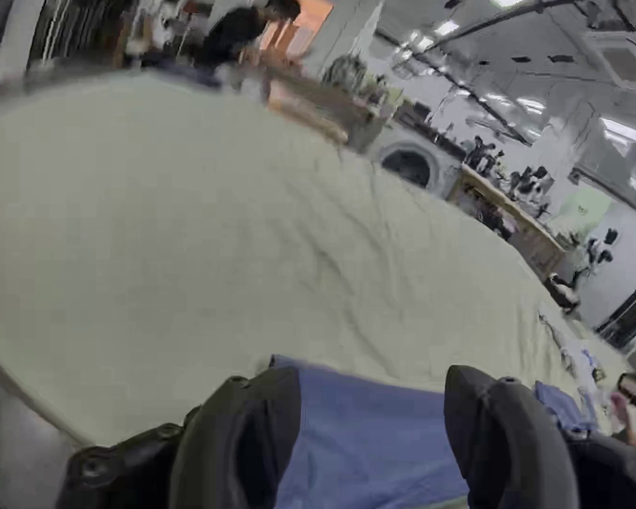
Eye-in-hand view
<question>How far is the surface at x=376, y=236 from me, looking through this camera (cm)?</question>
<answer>55.1cm</answer>
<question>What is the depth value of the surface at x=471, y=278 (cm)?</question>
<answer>62.3cm</answer>
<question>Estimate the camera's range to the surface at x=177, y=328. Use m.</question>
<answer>0.242m</answer>
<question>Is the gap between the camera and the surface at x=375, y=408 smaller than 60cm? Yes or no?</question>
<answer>yes</answer>
